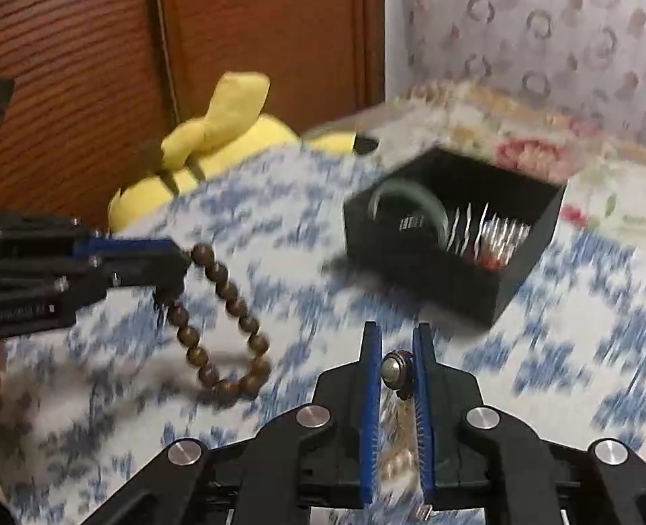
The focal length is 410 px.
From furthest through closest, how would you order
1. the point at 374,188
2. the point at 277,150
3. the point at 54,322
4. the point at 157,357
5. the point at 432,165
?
the point at 277,150 → the point at 432,165 → the point at 374,188 → the point at 157,357 → the point at 54,322

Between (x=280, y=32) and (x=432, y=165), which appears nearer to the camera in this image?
(x=432, y=165)

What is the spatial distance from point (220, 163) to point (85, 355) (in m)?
0.50

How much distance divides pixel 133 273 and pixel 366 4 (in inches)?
53.53

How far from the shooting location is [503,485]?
0.196 feet

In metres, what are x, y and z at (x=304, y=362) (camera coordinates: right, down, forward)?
(-0.013, 0.065, 0.264)

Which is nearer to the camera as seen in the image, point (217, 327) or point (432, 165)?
point (217, 327)

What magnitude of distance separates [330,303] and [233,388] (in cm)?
9.8

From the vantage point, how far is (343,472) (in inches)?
2.83

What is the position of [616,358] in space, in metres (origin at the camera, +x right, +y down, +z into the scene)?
(0.190, 0.069, 0.219)

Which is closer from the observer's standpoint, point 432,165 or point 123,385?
point 123,385

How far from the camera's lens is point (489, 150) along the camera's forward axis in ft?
3.48

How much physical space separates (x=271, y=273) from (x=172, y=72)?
72.6cm

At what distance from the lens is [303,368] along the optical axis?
26.1 centimetres

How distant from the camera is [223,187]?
0.46 m

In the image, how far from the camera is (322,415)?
0.270 feet

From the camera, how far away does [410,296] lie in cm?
29.6

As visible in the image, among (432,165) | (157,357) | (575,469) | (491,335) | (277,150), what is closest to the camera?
(575,469)

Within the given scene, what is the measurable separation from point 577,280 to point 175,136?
0.62m

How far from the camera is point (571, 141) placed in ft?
3.55

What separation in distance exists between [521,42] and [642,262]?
191.7 centimetres

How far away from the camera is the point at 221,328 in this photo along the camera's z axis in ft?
0.97

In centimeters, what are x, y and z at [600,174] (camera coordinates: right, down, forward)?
(74.8, -23.6, 92.6)
